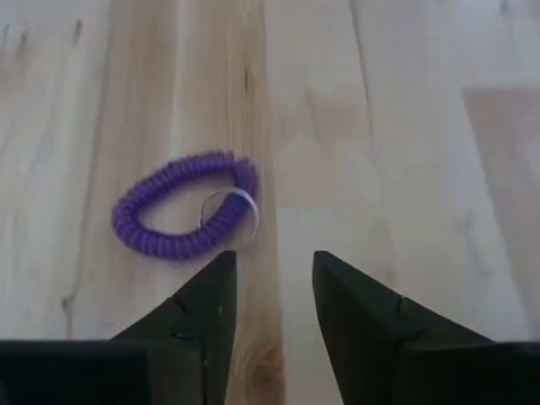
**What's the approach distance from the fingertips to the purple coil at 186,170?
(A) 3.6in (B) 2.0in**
B

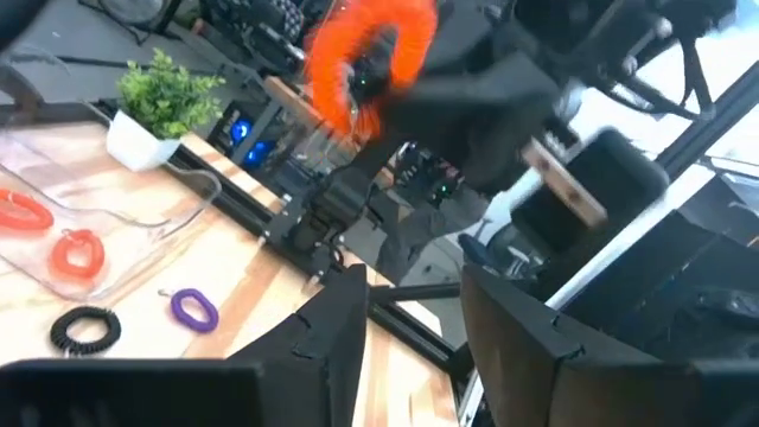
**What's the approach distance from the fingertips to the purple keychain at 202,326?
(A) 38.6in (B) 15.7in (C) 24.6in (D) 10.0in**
D

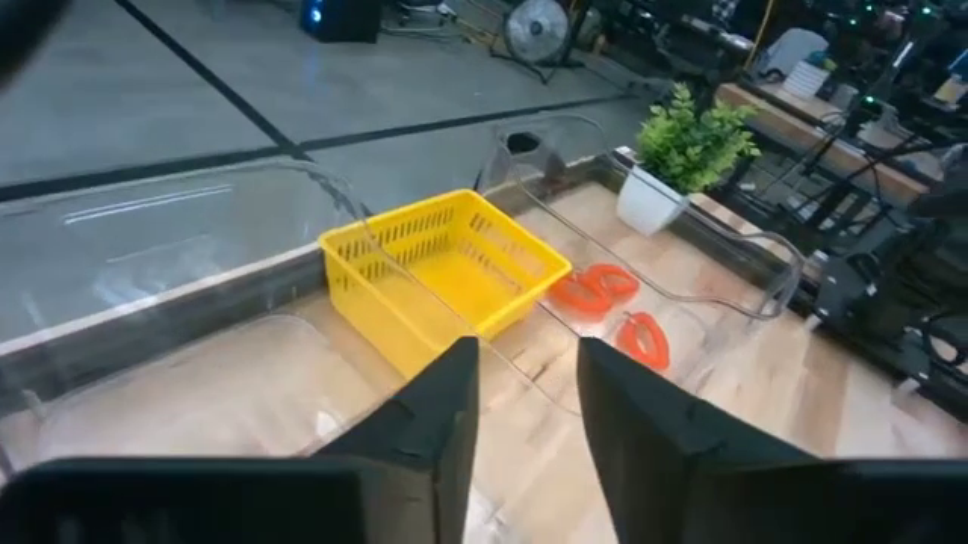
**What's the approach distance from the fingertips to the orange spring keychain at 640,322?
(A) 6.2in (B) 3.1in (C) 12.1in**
C

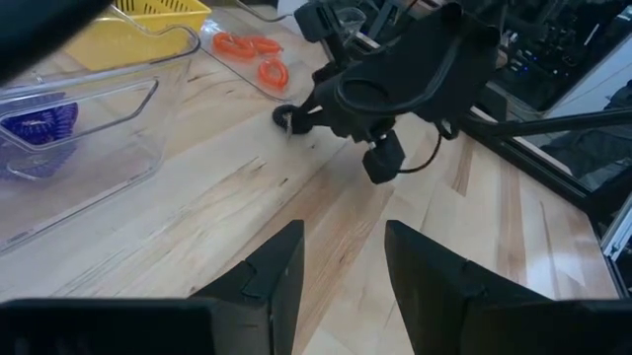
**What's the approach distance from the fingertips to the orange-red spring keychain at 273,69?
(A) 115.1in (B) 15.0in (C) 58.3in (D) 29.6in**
B

